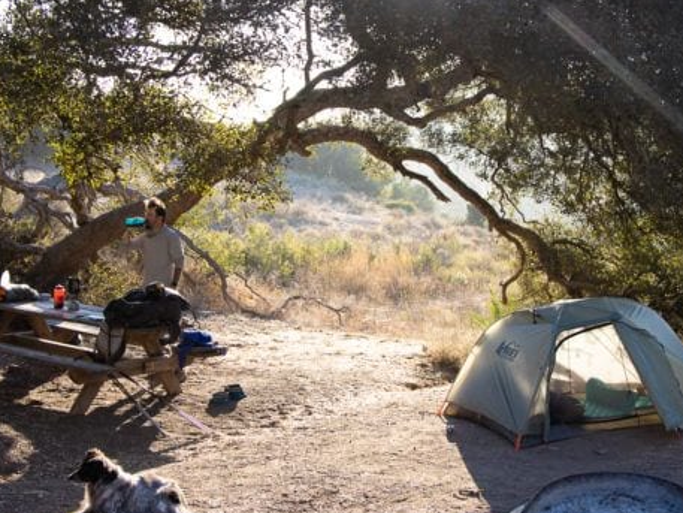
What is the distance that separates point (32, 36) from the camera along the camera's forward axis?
7.88 metres

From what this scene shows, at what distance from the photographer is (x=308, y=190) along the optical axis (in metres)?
52.4

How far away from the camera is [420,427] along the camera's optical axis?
9624mm

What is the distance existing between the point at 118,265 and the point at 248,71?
9298mm

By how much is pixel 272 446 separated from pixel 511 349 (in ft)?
8.36

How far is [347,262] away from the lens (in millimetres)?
26869

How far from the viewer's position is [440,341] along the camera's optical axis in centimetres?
1400

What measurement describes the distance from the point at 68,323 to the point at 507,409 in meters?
4.19

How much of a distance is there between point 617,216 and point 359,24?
4.82 metres

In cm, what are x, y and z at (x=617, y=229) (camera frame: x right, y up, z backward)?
(370, 36, -1320)

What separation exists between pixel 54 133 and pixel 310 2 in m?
2.86

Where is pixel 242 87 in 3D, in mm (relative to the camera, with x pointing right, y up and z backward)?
(-959, 1658, -9849)

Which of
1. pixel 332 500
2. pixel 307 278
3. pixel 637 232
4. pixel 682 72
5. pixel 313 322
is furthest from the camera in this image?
pixel 307 278

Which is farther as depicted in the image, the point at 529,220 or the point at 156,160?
the point at 529,220

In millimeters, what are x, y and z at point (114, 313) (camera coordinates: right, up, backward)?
(-1922, -479, -8653)

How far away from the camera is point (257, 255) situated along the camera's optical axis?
2537 cm

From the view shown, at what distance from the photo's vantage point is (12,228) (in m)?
15.2

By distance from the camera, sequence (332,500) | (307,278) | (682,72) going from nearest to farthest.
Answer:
(332,500) < (682,72) < (307,278)

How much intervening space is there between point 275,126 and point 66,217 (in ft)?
20.9

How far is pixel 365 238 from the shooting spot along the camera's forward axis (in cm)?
3866

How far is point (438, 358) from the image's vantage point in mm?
13041

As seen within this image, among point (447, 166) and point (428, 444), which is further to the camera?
point (447, 166)

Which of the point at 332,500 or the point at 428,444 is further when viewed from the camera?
the point at 428,444
